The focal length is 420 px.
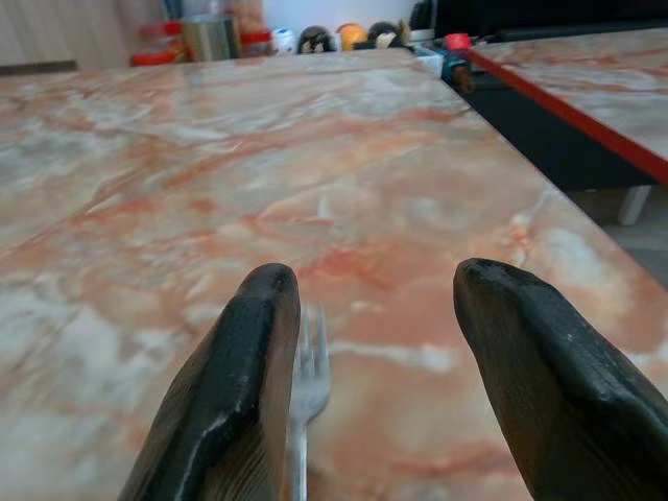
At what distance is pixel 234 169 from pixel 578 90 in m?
0.402

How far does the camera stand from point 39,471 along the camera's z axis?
15.4 centimetres

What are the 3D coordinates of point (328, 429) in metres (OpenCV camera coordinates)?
(-0.002, 0.068, 0.160)

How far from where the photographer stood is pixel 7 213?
1.049 feet

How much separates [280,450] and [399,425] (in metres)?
0.098

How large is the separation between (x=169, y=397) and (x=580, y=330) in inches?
2.52

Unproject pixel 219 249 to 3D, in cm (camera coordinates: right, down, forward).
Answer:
(-7.0, 0.0, 26.0)

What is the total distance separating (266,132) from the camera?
1.392ft

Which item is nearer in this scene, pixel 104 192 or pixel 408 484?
pixel 408 484

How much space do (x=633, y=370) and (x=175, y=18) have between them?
1403 mm

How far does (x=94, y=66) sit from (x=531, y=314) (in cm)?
104.4

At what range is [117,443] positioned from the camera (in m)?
0.161

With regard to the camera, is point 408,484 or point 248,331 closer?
point 248,331

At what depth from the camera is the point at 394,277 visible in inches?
9.06

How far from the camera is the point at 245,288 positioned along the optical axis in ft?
0.279

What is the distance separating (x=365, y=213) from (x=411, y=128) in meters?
0.164

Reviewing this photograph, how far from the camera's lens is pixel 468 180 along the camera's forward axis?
0.315 meters

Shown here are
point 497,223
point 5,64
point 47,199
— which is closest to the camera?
point 497,223

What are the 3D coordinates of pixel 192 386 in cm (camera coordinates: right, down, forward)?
(-2.0, 2.0, 6.1)

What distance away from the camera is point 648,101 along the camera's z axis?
16.84 inches

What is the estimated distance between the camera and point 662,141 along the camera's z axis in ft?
1.143

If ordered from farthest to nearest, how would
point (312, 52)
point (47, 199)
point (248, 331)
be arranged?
point (312, 52) > point (47, 199) > point (248, 331)

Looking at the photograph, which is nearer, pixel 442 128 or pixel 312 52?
pixel 442 128
